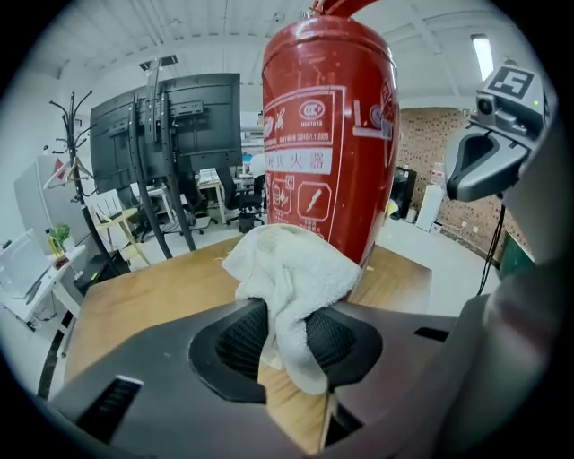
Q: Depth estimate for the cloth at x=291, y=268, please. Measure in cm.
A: ~8.6 centimetres.
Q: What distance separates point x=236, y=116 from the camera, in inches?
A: ~28.9 inches.
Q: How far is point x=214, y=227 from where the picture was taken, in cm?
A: ~212.9 centimetres.
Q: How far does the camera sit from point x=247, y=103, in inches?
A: ~101.2 inches.
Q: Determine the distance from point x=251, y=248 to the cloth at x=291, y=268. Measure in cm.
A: ~3.4 centimetres.
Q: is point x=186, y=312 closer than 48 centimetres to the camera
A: Yes.
